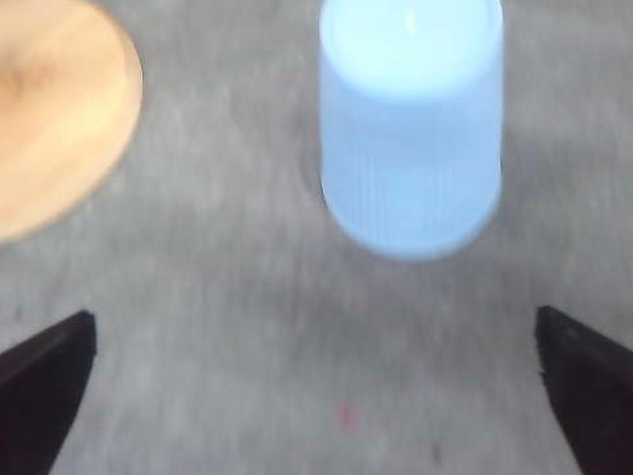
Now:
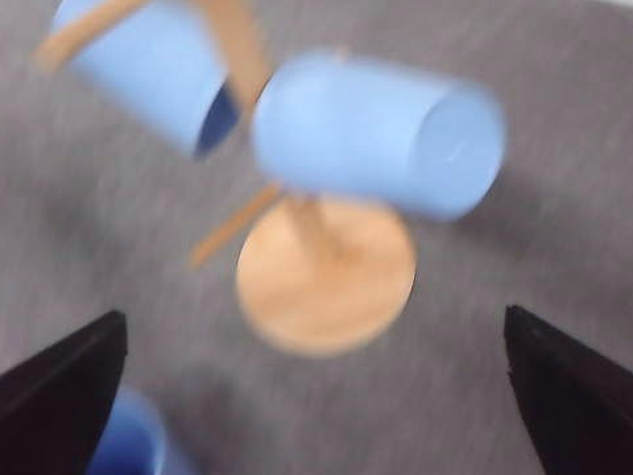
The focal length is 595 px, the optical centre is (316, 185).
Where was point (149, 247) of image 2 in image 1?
out of view
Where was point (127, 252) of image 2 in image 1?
out of view
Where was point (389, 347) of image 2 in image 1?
[124, 189]
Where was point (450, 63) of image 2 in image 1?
out of view
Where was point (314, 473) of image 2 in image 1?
hidden
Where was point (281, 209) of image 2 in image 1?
out of view
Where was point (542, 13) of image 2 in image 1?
out of view
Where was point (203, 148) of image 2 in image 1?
out of view
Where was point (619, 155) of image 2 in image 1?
out of view
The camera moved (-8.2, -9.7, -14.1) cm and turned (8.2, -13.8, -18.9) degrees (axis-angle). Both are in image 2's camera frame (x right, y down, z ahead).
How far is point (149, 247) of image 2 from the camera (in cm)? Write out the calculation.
In image 1: out of view, so can't triangulate
Depth ≈ 54.5 cm
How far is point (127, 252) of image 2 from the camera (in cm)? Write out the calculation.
In image 1: out of view, so can't triangulate
Depth ≈ 54.7 cm
